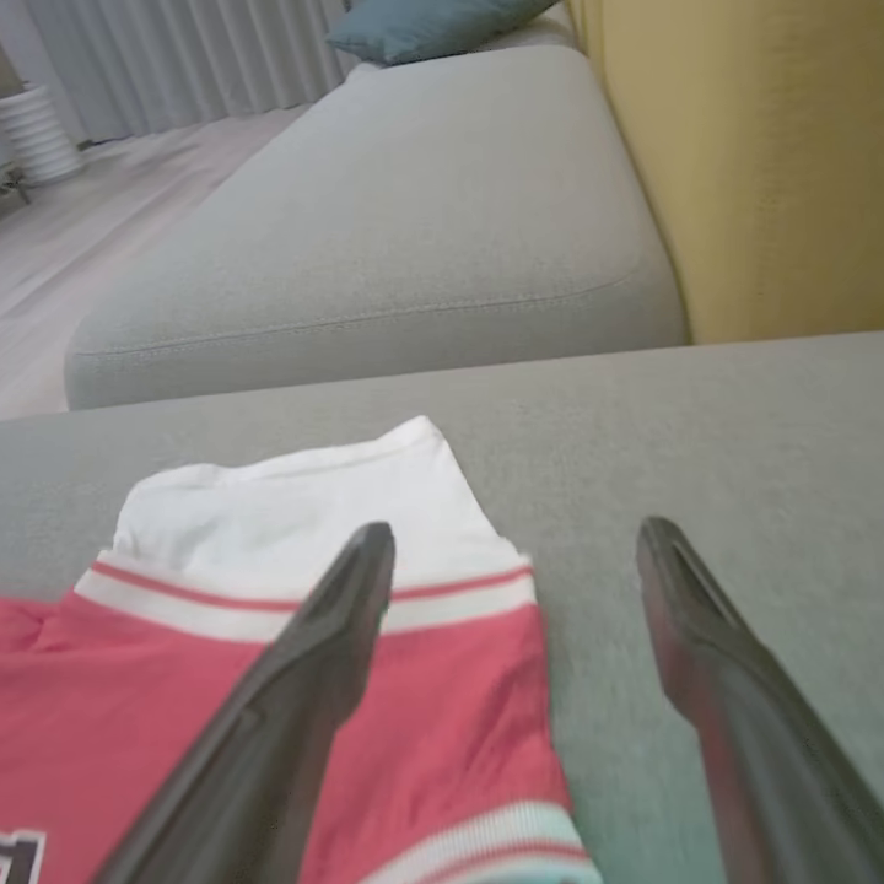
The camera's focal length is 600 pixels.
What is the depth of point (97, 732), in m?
0.177
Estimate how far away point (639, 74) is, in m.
0.660
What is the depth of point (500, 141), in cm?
69.3
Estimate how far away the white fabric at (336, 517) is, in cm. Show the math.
Actual size ≈ 12.7 cm
Opposite edges: (123, 558), (472, 492)
Size in the image = √((472 - 123)² + (558 - 492)²) = 355 px
Depth = focal length · actual size / size in the image = 600 · 12.7 / 355 = 21.5 cm
